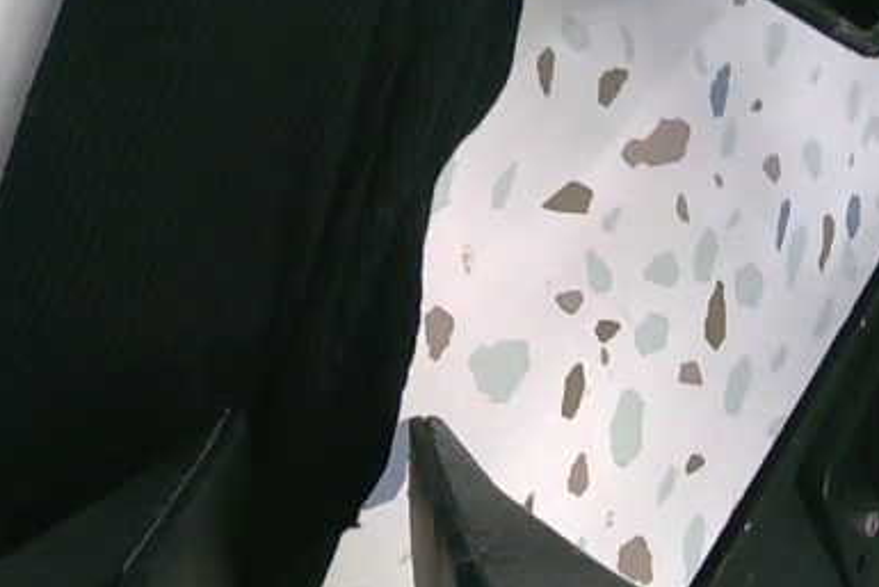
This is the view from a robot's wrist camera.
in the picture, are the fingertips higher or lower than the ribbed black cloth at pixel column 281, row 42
lower
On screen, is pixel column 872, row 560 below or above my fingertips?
below
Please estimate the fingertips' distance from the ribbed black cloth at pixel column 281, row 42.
6.4cm
